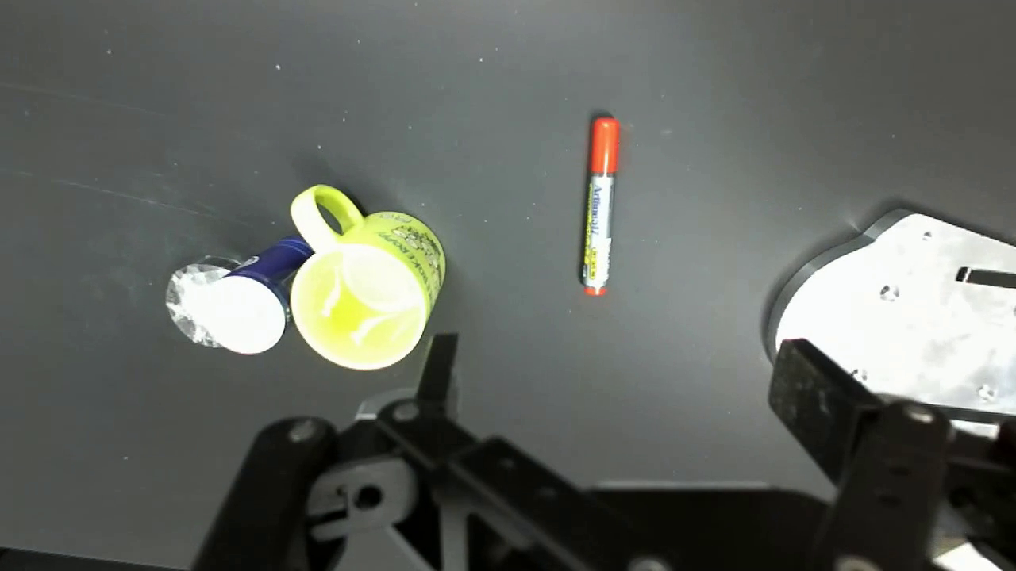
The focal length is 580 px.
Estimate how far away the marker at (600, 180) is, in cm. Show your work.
Physical size ≈ 13.5 cm
Endpoints: (593, 295), (605, 115)
Apparent size = √((605 - 593)² + (295 - 115)²) = 180 px
Distance from the camera = focal length × physical size / apparent size = 580 × 13.5 / 180 = 43.5 cm
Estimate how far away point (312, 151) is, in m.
0.433
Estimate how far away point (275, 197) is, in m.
0.446
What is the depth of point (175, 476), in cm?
54.5
